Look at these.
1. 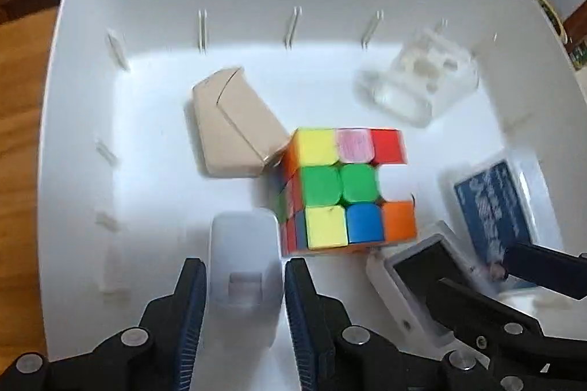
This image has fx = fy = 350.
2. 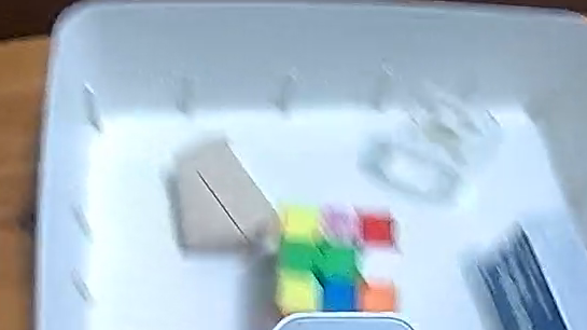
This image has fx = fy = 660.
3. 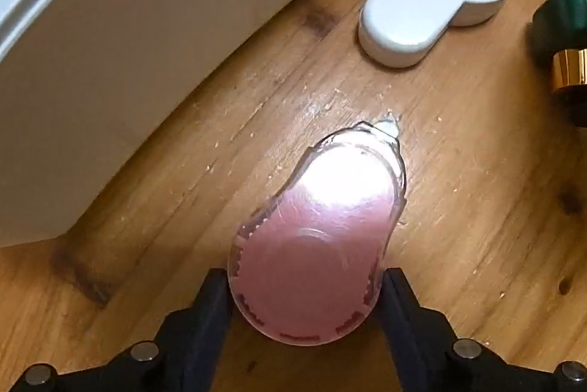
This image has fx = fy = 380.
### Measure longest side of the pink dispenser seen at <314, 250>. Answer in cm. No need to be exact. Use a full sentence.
The length of the pink dispenser seen at <314, 250> is about 7 centimetres.

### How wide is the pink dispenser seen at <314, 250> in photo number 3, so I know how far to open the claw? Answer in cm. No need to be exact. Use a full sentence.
The width across the pink dispenser seen at <314, 250> in photo number 3 works out to 4 centimetres.

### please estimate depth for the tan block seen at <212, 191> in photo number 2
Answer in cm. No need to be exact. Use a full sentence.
The tan block seen at <212, 191> in photo number 2 is at a depth of 33 centimetres.

